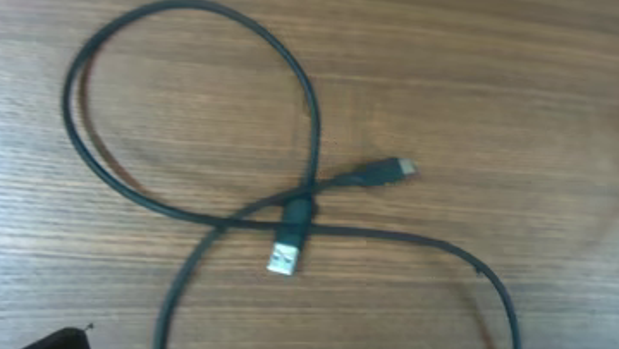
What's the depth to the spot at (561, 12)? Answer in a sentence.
Along the camera's viewing axis, the spot at (561, 12) is 324 millimeters out.
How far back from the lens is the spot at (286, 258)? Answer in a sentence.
The photo places the spot at (286, 258) at a depth of 272 millimeters.
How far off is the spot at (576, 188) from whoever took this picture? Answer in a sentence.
The spot at (576, 188) has a depth from the camera of 310 millimeters.
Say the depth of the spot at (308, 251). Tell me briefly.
The spot at (308, 251) is at a depth of 284 millimeters.
